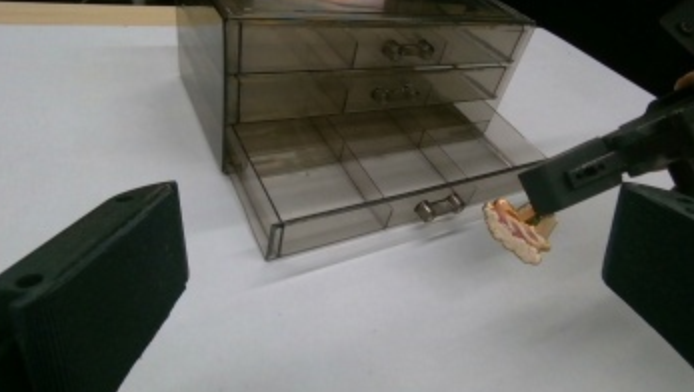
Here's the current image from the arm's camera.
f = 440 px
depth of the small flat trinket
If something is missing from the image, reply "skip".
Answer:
21 centimeters.
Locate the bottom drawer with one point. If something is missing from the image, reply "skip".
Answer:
[363, 177]
